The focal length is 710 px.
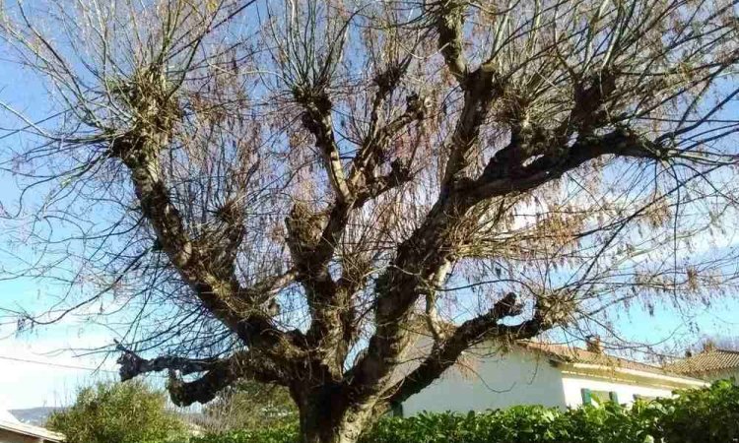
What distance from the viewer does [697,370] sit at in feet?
21.5

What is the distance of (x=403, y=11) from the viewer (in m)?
7.00

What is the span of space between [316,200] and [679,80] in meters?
3.85

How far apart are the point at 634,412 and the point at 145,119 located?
518 cm

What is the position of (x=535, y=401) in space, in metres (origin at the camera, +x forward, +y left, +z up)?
(19.03, -4.43, -4.80)

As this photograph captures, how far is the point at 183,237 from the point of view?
6.77 metres

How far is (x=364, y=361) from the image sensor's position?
6902 mm

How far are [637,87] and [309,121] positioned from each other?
3.14 metres

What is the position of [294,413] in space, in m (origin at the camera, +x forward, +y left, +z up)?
(22.16, 2.34, -5.99)

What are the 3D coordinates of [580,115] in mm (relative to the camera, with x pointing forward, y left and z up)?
(5734, -1700, 852)

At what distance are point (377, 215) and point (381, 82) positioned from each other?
150 cm

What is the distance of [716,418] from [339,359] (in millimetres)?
3403

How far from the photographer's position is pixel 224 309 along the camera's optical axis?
671 centimetres

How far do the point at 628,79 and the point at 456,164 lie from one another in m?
1.60

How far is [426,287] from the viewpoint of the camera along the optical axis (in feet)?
20.5

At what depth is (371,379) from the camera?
679 centimetres

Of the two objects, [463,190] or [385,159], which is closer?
[463,190]

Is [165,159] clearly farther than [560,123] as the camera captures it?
Yes

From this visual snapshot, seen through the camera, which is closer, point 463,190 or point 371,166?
point 463,190

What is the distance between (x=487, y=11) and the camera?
5793mm

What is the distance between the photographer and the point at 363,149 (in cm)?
763
